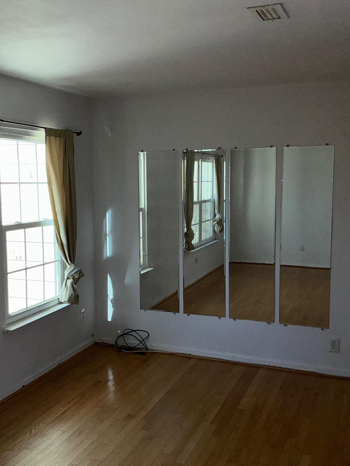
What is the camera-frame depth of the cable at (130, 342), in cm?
490.1
